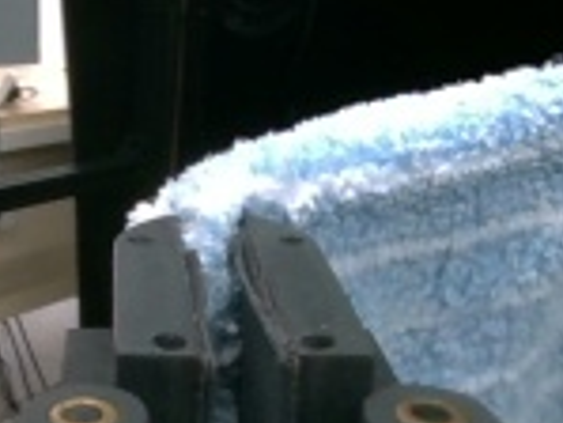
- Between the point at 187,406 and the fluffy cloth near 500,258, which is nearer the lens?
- That would be the point at 187,406.
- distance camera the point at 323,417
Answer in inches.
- Looks like 3.2 inches.
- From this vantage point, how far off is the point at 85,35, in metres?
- 1.194 metres or so.
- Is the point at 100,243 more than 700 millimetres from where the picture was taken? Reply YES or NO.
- YES
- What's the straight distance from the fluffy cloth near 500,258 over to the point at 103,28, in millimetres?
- Estimated: 1128 millimetres.
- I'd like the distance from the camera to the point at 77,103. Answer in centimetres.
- It's roughly 122.1 centimetres from the lens.
